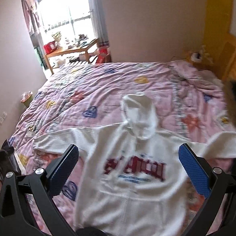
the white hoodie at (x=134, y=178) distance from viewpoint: 56.5cm
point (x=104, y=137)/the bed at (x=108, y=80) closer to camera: point (x=104, y=137)
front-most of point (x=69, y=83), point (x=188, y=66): point (x=188, y=66)
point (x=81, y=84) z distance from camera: 113.1cm
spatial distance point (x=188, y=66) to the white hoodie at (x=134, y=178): 107.8cm
